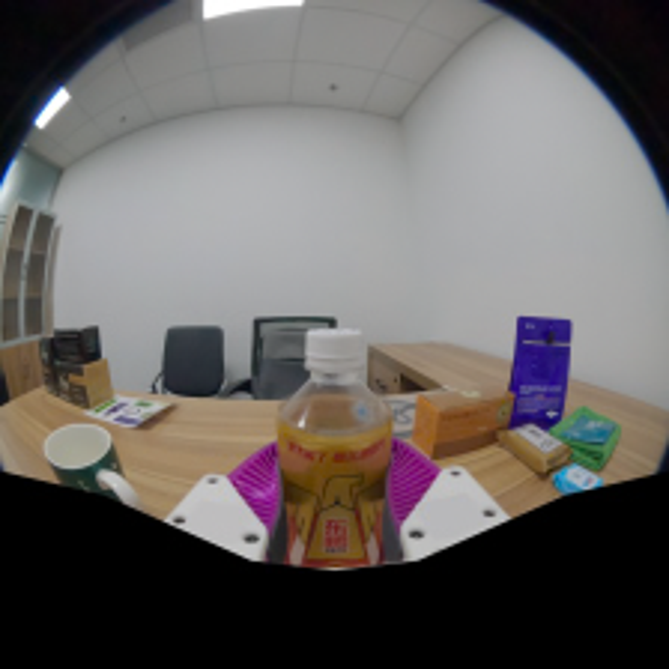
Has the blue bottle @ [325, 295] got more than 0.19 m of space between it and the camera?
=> Not visible
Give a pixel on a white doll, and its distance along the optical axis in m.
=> No white doll in view
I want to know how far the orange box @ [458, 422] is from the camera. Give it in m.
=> 0.295
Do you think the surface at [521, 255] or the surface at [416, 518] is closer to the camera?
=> surface at [416, 518]
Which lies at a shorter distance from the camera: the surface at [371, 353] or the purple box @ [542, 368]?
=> purple box @ [542, 368]
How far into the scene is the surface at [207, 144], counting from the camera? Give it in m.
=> 1.318
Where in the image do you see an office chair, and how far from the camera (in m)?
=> [291, 353], 1.108 m
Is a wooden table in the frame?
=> Yes
